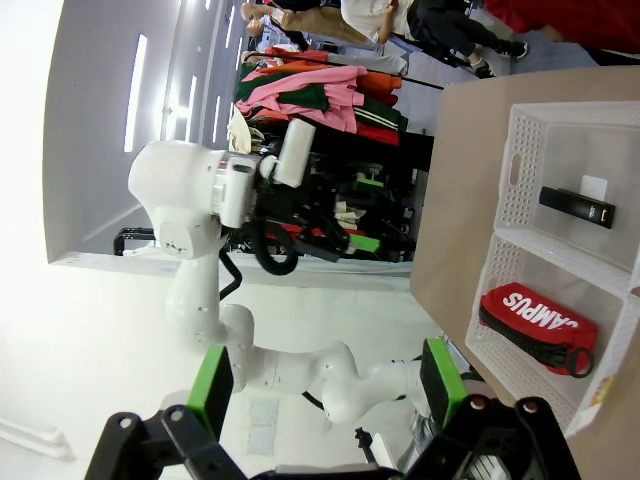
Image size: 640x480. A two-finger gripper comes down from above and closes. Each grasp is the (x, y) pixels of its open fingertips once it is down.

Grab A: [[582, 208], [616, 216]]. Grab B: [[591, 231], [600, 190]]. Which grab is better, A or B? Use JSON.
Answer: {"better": "B", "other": "finger_hits_object"}

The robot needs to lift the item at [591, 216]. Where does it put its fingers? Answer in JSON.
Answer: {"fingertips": [[576, 222], [585, 188]]}

